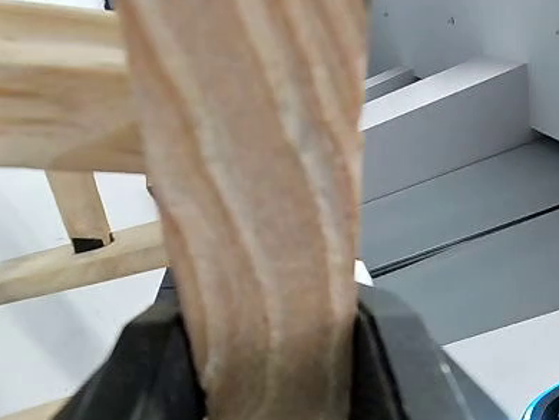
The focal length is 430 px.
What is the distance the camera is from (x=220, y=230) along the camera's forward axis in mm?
66

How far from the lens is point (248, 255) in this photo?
0.066 meters

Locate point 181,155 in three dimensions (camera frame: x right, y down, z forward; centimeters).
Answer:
(-1.4, -0.8, 6.4)

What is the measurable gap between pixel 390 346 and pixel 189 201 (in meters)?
0.037

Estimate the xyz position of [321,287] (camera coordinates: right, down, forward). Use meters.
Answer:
(0.007, 0.012, 0.068)

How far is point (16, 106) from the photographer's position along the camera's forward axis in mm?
78

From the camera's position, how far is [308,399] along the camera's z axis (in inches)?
2.88

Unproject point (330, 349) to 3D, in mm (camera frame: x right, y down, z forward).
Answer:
(9, 23, 71)

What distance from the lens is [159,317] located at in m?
0.070

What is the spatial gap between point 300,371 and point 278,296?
0.049 feet

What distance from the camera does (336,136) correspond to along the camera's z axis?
67 mm

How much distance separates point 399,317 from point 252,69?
4.4 cm

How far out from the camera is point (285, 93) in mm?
65

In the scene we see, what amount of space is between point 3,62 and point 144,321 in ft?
0.167

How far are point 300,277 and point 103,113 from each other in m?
0.047

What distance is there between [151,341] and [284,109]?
4.0cm

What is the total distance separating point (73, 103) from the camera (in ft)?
0.261

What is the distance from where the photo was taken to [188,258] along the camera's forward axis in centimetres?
6.6
